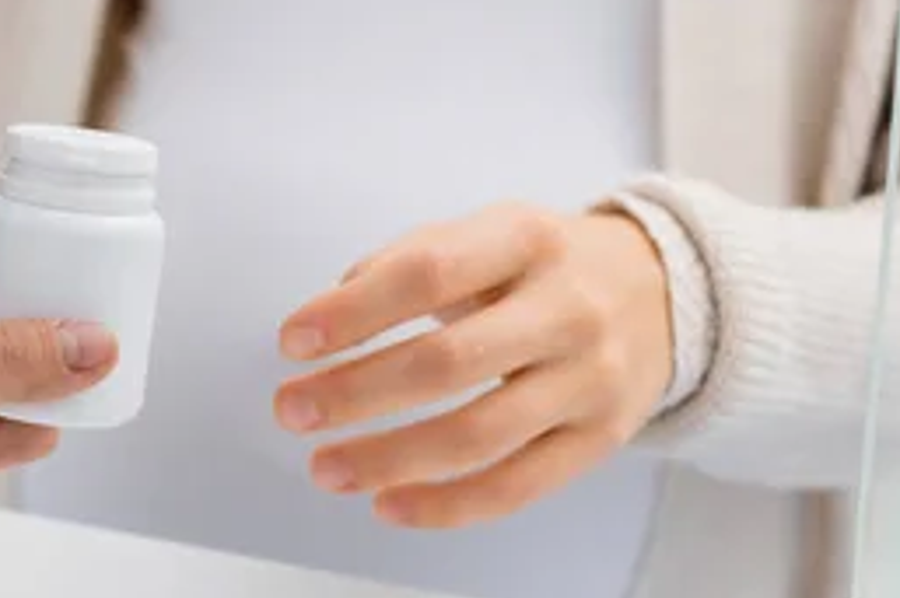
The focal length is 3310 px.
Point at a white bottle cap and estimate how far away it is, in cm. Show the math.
Location: (78, 169)
Edges: (5, 159), (155, 180)
Size in pixels = sqrt((155 - 5)**2 + (180 - 159)**2) = 151 px
Physical size ~ 3.9 cm
Distance from the camera = focal length * physical size / size in pixels = 3310 * 3.9 / 151 = 85.5 cm
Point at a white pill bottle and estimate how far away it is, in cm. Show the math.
Location: (75, 257)
Edges: (61, 127), (92, 428)
Size in pixels = sqrt((92 - 61)**2 + (428 - 127)**2) = 303 px
Physical size ~ 7.9 cm
Distance from the camera = focal length * physical size / size in pixels = 3310 * 7.9 / 303 = 86.3 cm
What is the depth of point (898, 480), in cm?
89.1
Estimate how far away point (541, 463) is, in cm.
104.7
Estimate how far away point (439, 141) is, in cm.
122.5
